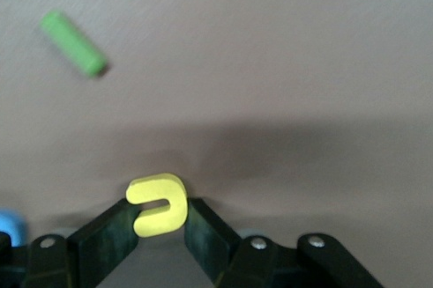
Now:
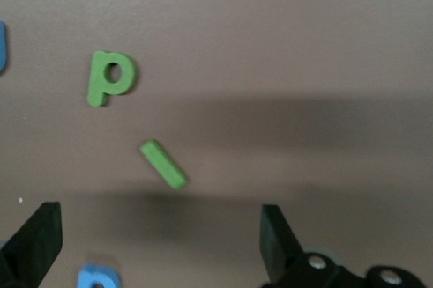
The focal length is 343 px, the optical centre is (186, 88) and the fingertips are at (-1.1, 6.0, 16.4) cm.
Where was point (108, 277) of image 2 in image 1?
[4, 219]
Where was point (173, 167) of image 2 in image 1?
[85, 44]
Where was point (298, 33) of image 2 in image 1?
out of view
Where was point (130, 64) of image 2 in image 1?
out of view
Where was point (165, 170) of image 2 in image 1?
[73, 47]
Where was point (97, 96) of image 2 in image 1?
out of view
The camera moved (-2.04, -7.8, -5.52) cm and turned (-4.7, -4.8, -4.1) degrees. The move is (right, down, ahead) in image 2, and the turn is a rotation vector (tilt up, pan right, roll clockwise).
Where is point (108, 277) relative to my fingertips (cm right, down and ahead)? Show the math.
Same point in image 1: (4, 219)
Lens distortion: small
With the camera's turn undone = (4, 219) rotated by (4.7, 4.8, 4.1) degrees = (36, 172)
Parallax in y = 172 - 277 = -105 px
Pixels from centre = 172 - 88 = 84 px
Depth = (focal length * move down - pixels from centre * move ahead) / parallax = (343 * (-7.8) - 84 * (-5.52)) / (-105) = (-2675.4 - (-463.68)) / (-105) = -2211.72 / (-105) = 21.1 cm
Right of the camera: about -4.8 cm
Down from the camera: about 11.8 cm
Offset = (right, down, depth) - fingertips = (-4.8, 11.8, 21.1) - (-1.1, 6.0, 16.4) = (-3.7, 5.8, 4.7) cm
Is that point where the fingertips would close? no
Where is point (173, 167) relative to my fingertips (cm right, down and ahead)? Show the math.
Same point in image 1: (85, 44)
Lens distortion: small
With the camera's turn undone = (85, 44) rotated by (4.7, 4.8, 4.1) degrees = (119, 10)
Parallax in y = 10 - 167 = -157 px
Pixels from centre = 10 - 88 = -78 px
Depth = (focal length * move down - pixels from centre * move ahead) / parallax = (343 * (-7.8) - (-78) * (-5.52)) / (-157) = (-2675.4 - 430.56) / (-157) = -3105.96 / (-157) = 19.8 cm
Right of the camera = (x - centre x) * depth / focal length = (173 - 186) * 19.8 / 343 = -0.8 cm
Down from the camera = (y - centre y) * depth / focal length = (167 - 88) * 19.8 / 343 = 4.6 cm
Offset = (right, down, depth) - fingertips = (-0.8, 4.6, 19.8) - (-1.1, 6.0, 16.4) = (0.3, -1.4, 3.4) cm
Is that point where the fingertips would close? no
